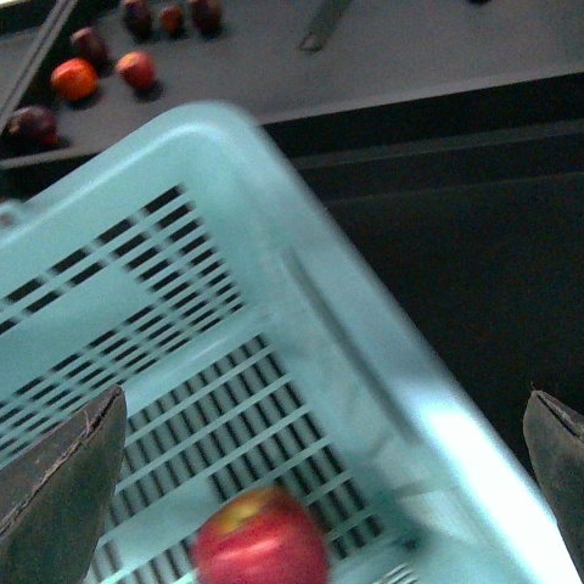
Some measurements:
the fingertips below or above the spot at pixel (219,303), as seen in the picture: below
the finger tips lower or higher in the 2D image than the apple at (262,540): higher
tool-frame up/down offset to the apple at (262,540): 7.8 in down
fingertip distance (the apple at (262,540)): 8.8 in
